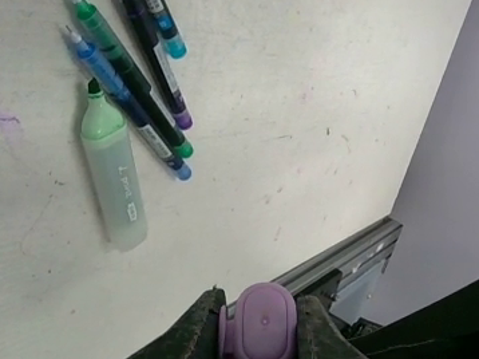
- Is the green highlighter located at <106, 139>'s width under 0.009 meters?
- no
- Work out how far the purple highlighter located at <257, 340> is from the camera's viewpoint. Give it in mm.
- Its depth is about 113 millimeters.
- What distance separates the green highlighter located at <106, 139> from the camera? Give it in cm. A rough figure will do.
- The green highlighter located at <106, 139> sits about 25 centimeters away.
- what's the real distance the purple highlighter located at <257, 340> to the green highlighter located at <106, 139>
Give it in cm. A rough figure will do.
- roughly 17 centimeters
